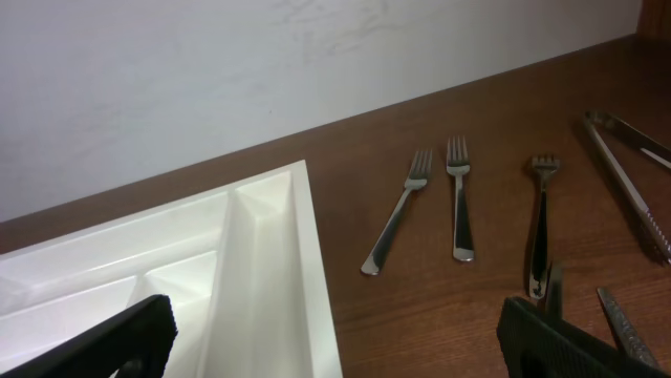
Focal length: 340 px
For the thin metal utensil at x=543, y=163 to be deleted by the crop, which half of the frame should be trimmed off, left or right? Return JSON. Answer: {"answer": "right"}
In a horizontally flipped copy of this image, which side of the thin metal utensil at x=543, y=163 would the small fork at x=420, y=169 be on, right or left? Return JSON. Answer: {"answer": "right"}
